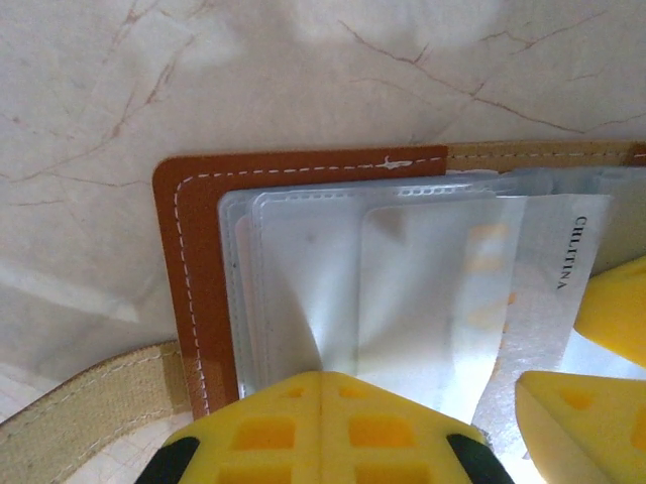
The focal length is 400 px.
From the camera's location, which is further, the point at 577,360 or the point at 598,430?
the point at 577,360

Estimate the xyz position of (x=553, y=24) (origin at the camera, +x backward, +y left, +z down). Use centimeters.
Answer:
(-7.7, -4.7, -4.3)

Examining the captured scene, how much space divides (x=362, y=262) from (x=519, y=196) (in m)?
0.035

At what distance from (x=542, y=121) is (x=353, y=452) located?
0.077 meters

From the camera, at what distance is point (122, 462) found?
101mm

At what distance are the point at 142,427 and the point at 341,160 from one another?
0.077 metres

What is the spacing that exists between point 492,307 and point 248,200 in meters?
0.060

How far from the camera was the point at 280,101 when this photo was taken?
0.073 m

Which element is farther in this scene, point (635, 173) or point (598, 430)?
point (635, 173)

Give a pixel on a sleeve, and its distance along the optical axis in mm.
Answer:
(560, 303), 93 mm

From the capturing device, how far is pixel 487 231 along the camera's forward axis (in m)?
0.082

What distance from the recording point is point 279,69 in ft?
0.231

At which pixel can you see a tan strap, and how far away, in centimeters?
(91, 398), 8.2 centimeters

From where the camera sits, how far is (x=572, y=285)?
91 millimetres

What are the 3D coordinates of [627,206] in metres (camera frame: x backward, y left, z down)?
(-0.091, -0.072, -0.009)

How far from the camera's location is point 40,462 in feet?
0.246

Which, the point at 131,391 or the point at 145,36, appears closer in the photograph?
the point at 145,36

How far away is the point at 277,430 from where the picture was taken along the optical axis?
2.78 inches

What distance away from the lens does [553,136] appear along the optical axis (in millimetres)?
88
